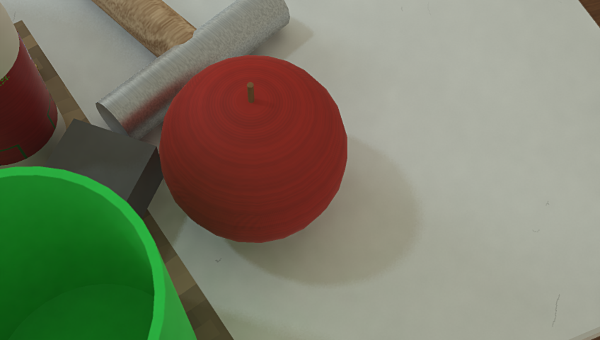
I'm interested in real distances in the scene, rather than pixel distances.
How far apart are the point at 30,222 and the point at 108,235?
0.088ft

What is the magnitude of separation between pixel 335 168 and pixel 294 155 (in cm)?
2.3

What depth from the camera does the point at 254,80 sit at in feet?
0.855

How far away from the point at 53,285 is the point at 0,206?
0.244 ft

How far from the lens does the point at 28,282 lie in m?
0.265

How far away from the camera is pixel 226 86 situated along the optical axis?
25.9 cm

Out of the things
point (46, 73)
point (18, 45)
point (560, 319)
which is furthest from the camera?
point (46, 73)

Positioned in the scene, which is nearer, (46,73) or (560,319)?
(560,319)

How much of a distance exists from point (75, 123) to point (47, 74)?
6.3 cm

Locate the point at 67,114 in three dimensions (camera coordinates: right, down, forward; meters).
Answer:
(-0.120, -0.029, 0.338)

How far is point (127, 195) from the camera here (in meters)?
0.287

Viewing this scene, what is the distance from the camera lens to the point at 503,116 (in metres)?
0.346

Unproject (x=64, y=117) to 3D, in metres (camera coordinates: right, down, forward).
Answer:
(-0.121, -0.027, 0.337)

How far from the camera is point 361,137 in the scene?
1.105ft

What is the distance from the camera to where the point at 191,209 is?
0.267 m

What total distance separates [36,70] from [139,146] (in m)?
0.057

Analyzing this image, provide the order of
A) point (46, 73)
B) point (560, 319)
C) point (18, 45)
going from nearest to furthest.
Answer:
point (18, 45) < point (560, 319) < point (46, 73)

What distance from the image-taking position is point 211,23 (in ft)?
1.104

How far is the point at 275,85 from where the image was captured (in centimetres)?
26.0

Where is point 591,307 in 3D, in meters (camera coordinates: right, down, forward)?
(0.133, 0.062, 0.297)

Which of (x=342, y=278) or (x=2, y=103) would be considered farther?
(x=342, y=278)

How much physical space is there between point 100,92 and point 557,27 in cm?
25.8

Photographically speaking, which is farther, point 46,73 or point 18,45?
point 46,73
